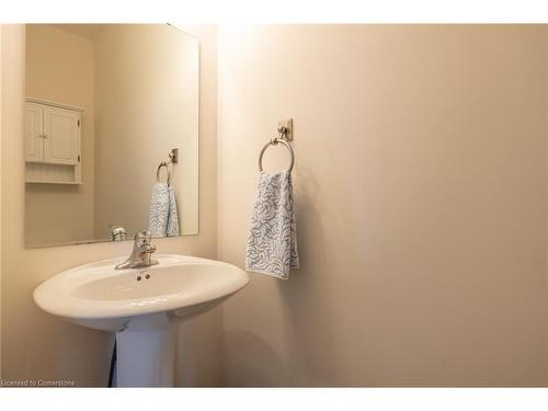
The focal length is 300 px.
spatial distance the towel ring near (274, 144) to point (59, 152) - 70.4 centimeters
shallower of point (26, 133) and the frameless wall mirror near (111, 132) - point (26, 133)
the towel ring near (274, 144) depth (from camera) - 113.9 centimeters
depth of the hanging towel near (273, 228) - 107.9 centimeters
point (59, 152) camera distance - 96.3 centimeters
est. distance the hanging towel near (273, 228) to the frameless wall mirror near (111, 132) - 66.6 centimeters
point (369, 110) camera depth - 96.5 centimeters
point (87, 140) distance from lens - 102.8 centimeters
